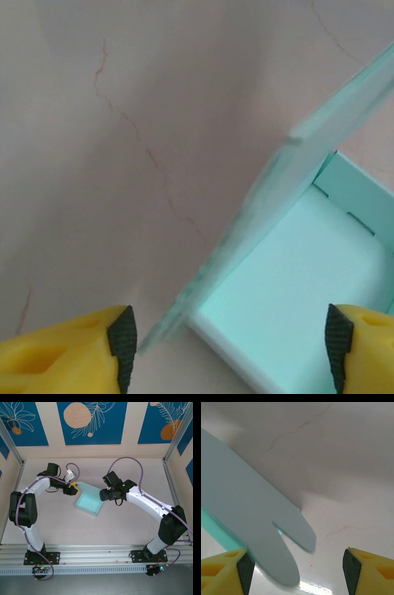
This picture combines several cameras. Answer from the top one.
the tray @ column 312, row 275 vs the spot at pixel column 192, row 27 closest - The tray @ column 312, row 275
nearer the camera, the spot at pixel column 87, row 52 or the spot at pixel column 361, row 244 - The spot at pixel column 361, row 244
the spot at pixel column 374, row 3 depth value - 41.6 cm
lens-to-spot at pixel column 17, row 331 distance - 19.8 cm
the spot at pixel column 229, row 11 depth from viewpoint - 36.9 cm
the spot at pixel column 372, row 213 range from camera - 24.1 cm
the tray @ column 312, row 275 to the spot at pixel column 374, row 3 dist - 38.9 cm
